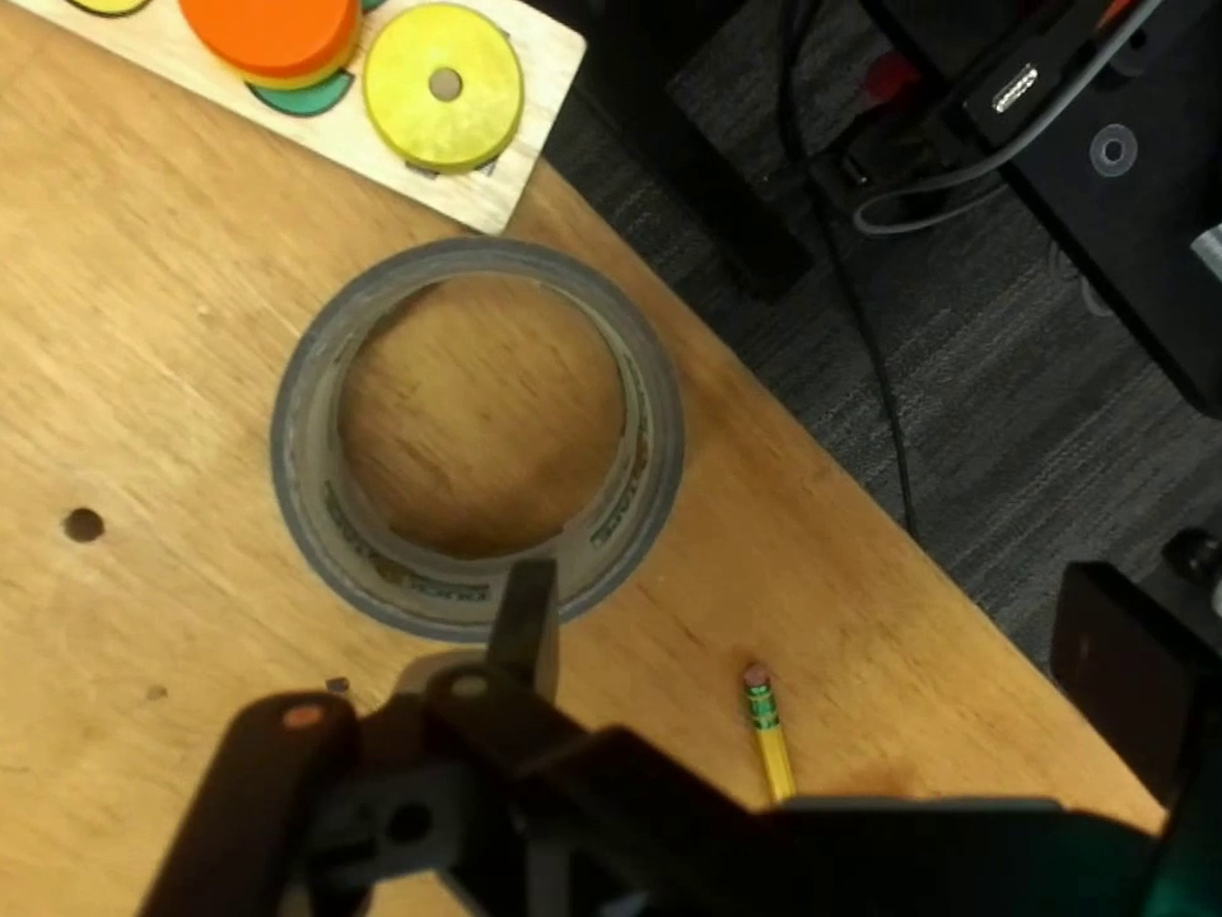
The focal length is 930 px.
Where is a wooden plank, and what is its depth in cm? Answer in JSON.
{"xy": [339, 125], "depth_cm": 22.4}
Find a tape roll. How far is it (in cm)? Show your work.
Position in the image: (423, 590)
Opposite edges: (275, 486), (677, 388)
Size in pixels = √((677 - 275)² + (486 - 388)²) = 414 px
True size ≈ 9.0 cm
Depth = focal length · true size / size in pixels = 930 · 9.0 / 414 = 20.2 cm
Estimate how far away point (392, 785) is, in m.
0.11
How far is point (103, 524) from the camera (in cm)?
24.5
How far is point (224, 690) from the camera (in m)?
0.26
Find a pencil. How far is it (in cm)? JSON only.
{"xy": [758, 676], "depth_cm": 27.6}
